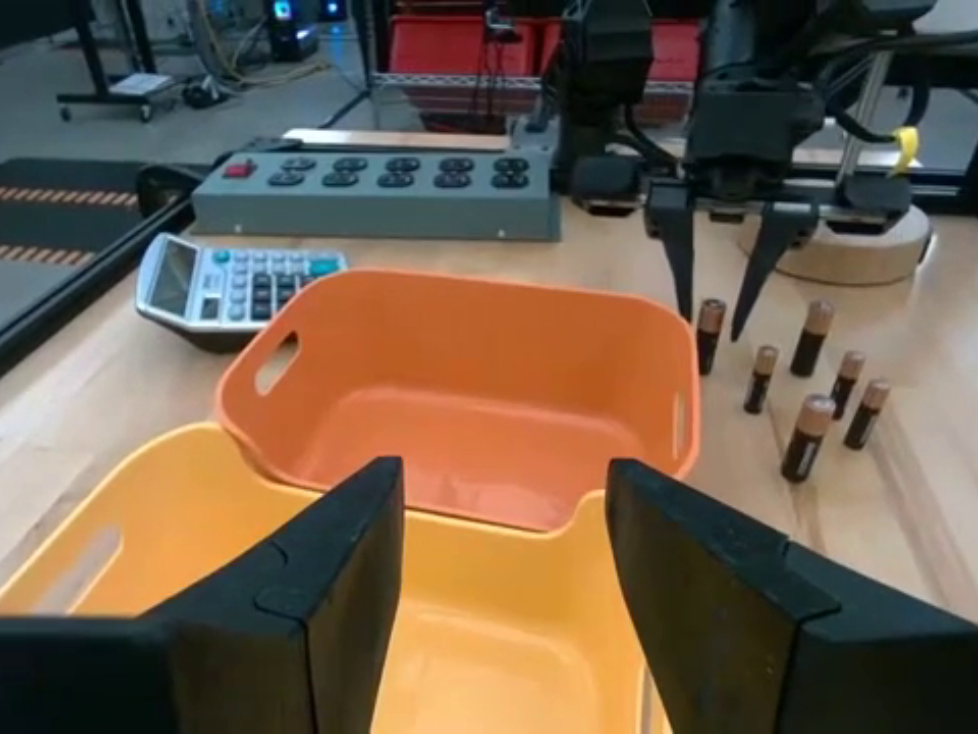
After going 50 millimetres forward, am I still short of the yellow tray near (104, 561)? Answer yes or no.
yes
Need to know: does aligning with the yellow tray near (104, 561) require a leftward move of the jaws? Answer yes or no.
yes
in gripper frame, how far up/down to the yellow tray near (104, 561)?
down by 103 millimetres
